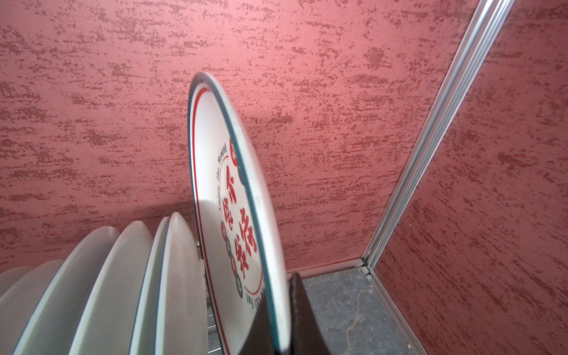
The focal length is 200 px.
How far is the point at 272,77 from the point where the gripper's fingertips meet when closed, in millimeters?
289

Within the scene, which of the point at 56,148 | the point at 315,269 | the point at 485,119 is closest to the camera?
the point at 56,148

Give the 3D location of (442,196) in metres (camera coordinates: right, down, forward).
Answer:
(0.379, 0.050, 0.465)

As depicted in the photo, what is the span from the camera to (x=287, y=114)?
35.2cm

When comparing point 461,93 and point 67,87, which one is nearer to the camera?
point 67,87

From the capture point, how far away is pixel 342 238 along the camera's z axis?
0.61 meters

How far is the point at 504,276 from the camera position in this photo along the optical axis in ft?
1.20

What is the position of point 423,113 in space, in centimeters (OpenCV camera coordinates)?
(32.2, -12.6, 44.6)

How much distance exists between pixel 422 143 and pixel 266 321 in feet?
1.79

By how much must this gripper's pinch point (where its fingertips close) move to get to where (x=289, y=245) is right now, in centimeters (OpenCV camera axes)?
(2.6, 13.5, 46.3)

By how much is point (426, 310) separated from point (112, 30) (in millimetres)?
815

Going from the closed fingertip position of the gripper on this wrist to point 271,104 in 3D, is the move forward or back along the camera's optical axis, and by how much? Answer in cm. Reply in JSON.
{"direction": "forward", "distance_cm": 23.8}

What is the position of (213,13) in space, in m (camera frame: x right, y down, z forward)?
(-0.085, -0.190, 0.252)

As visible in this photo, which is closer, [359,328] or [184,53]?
[184,53]

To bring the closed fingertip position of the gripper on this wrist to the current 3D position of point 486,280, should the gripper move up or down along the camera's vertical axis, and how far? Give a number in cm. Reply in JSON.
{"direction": "down", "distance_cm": 14.5}

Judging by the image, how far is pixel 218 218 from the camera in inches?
7.51

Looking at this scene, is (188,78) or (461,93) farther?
(461,93)

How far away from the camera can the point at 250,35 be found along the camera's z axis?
275mm

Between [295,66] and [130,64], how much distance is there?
0.23 m

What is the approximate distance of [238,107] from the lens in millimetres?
322

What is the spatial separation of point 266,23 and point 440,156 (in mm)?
463

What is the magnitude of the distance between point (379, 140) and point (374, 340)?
0.46 m

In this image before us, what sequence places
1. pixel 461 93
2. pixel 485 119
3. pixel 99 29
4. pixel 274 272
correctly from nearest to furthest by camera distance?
1. pixel 274 272
2. pixel 99 29
3. pixel 485 119
4. pixel 461 93

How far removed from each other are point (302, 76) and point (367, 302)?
0.59 meters

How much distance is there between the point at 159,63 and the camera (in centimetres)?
26.4

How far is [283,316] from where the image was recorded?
62 millimetres

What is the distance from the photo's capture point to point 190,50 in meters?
0.27
